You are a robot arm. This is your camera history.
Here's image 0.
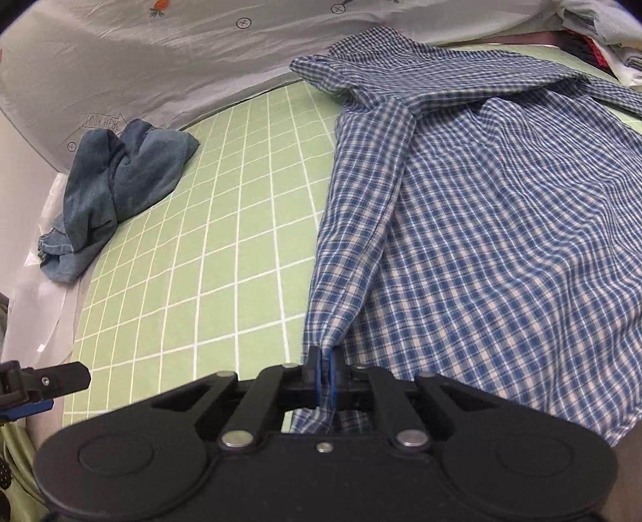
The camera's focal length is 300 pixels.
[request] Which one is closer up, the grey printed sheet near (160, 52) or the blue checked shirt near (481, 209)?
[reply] the blue checked shirt
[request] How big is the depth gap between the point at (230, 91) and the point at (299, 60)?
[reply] 0.166 meters
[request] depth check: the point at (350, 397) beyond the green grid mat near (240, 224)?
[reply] no
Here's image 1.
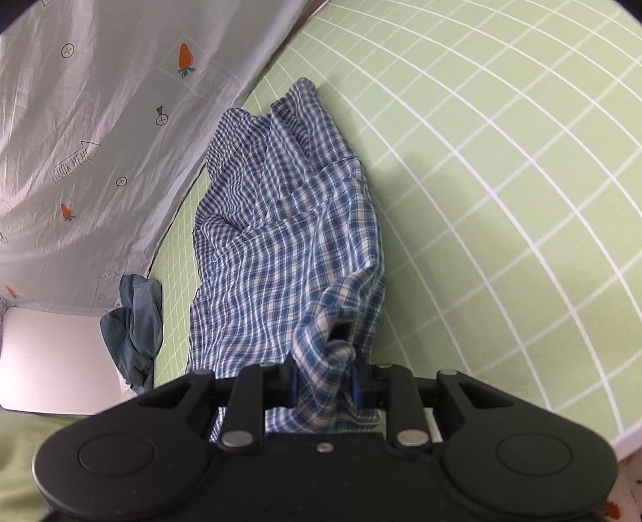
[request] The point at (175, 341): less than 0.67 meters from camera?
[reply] yes
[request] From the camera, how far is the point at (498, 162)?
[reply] 0.170 meters
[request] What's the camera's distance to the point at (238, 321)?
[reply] 0.276 meters
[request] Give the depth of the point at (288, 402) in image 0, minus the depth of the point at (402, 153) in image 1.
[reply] -0.138 meters
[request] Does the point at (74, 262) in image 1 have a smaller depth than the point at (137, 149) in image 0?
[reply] no
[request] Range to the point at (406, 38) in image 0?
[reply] 0.435 meters
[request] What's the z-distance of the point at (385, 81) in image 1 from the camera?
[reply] 0.252 meters
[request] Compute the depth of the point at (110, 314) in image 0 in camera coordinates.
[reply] 0.268 meters
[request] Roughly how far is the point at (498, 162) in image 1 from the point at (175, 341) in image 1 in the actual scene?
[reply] 0.590 meters
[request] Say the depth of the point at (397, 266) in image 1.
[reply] 0.218 meters
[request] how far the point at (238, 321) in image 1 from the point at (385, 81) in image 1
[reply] 0.281 meters
